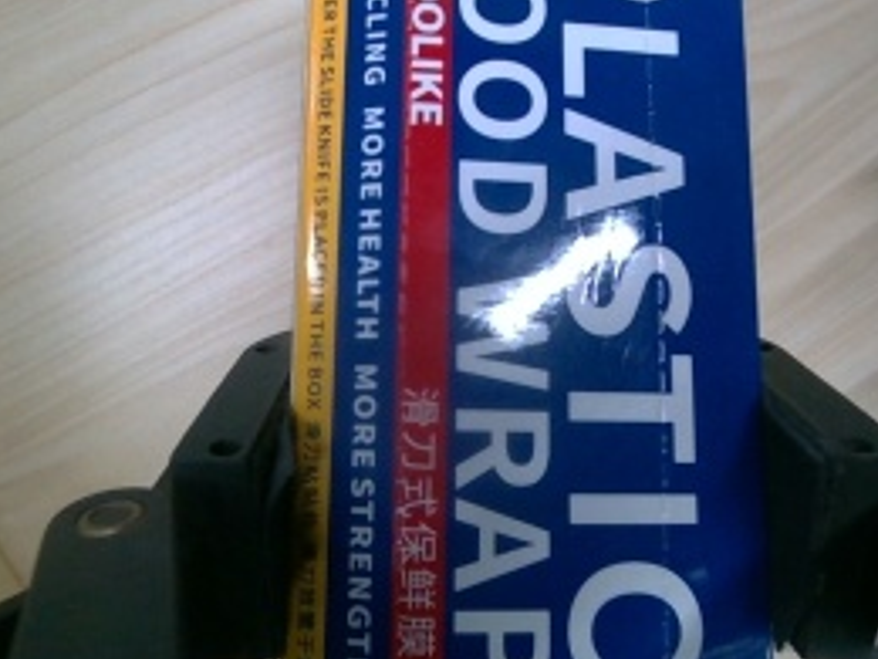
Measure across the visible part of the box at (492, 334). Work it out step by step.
Physical span ≈ 5.4 cm
Opposite edges: (295, 334), (754, 334)
Span in pixels = 754 - 295 = 459 px
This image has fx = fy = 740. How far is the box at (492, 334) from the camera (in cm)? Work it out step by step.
Distance = focal length · physical span / span in pixels = 740 · 5.4 / 459 = 8.7 cm
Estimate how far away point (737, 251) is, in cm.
8.8
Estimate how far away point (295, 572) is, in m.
0.080
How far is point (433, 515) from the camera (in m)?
0.081
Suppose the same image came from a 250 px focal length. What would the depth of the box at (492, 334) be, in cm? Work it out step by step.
Distance = focal length · physical span / span in pixels = 250 · 5.4 / 459 = 2.9 cm
